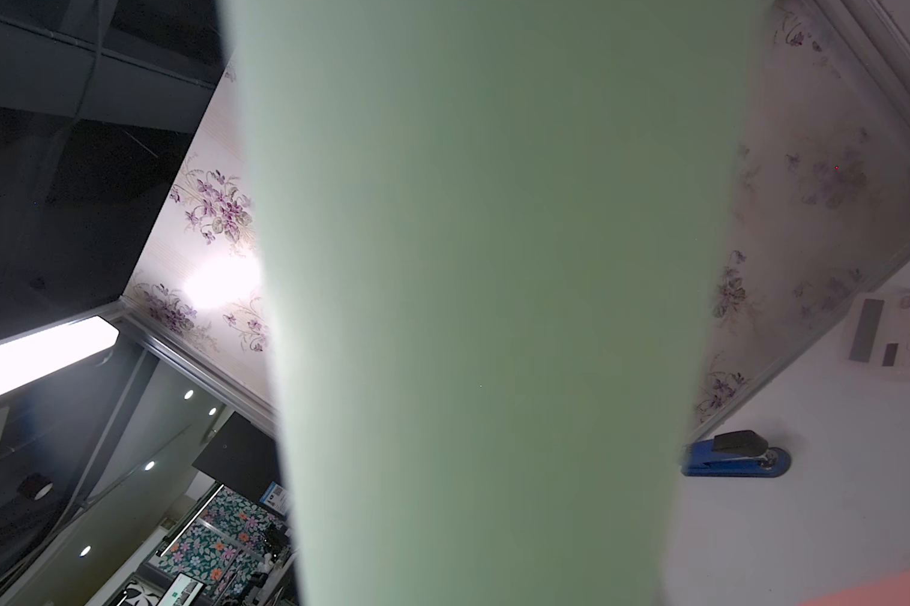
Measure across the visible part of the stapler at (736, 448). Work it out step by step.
Actual span ≈ 6.6 cm
Edges: (736, 476), (737, 431)
Span in pixels = √((737 - 736)² + (476 - 431)²) = 45 px
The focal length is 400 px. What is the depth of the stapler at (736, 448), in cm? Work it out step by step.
Distance from the camera = focal length × actual span / span in pixels = 400 × 6.6 / 45 = 58.7 cm
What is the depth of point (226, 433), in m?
0.885
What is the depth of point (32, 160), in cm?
216.4
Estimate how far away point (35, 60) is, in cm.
175.9
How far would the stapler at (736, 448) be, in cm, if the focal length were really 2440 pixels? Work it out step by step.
Distance from the camera = focal length × actual span / span in pixels = 2440 × 6.6 / 45 = 357.9 cm
